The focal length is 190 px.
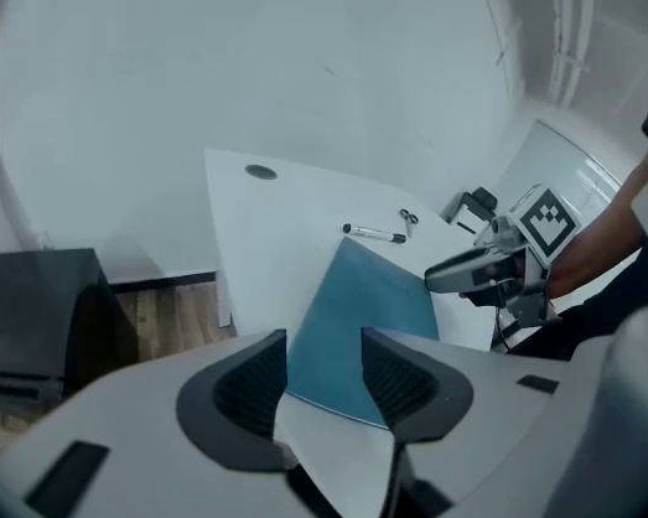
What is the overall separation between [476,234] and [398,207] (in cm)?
117.3

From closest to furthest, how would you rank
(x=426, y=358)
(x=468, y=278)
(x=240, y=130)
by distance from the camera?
(x=426, y=358)
(x=468, y=278)
(x=240, y=130)

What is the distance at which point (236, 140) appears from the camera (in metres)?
0.51

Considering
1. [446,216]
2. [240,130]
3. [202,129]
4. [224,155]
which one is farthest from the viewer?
[446,216]

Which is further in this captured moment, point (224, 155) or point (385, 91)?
point (385, 91)

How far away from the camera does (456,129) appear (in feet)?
3.40

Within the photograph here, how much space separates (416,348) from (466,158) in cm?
216.8

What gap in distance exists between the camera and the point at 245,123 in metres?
0.48

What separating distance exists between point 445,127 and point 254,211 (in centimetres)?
143.3

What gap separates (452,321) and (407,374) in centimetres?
24.5

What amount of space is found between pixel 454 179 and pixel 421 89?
1.24 metres

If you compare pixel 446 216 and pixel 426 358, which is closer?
pixel 426 358

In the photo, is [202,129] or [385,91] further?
[385,91]

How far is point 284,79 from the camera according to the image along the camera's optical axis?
1.416 feet

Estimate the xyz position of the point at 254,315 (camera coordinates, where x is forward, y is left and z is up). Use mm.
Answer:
(150, 57, -48)

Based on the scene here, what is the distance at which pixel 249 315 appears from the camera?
148 millimetres

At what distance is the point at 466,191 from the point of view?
2.06 metres

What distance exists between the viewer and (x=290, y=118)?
1.779 feet

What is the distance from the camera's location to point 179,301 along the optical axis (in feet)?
2.61

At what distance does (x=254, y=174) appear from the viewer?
0.33 meters

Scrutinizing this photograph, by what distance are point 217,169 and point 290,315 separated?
0.30 m

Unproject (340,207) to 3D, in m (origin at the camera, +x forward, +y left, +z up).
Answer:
(0.371, -0.033, 0.105)

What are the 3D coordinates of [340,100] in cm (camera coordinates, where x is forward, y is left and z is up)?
(57.0, -6.4, 60.3)
